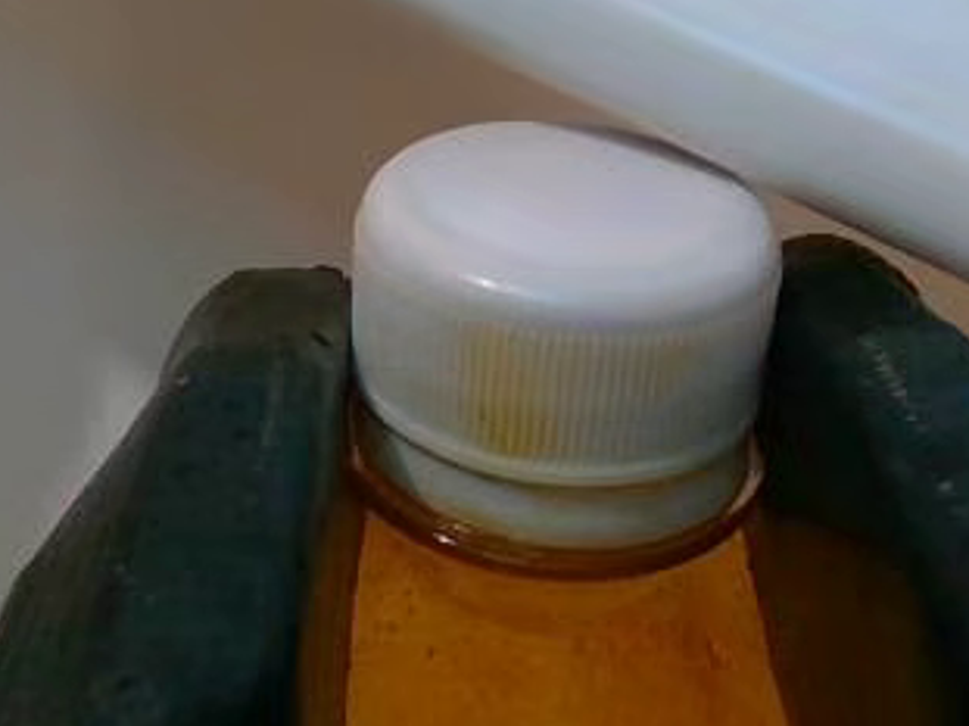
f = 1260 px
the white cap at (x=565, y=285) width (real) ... 1.0 inches
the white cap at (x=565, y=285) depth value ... 2.8 inches
